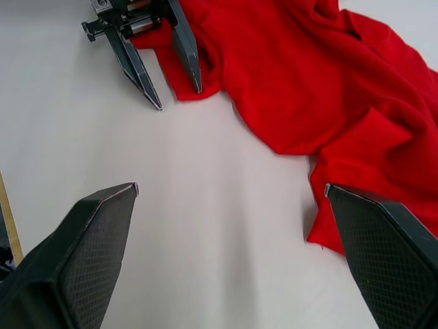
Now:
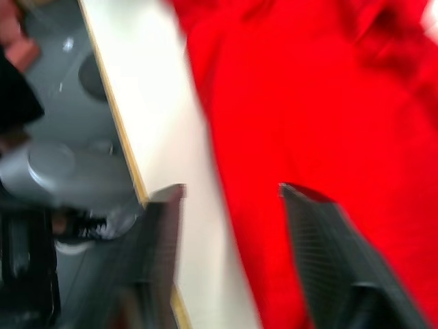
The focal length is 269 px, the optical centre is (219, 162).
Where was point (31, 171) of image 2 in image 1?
out of view
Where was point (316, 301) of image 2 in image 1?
on the gripper
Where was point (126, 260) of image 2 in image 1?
on the gripper
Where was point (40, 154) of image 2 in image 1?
out of view
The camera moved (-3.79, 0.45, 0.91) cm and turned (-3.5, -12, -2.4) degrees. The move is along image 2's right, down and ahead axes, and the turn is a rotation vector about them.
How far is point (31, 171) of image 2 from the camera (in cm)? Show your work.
Same point in image 1: out of view, so can't triangulate
Estimated depth ~ 32.1 cm
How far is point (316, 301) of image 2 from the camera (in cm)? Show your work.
Same point in image 1: it moves with the camera, so can't triangulate
Estimated depth ~ 6.9 cm
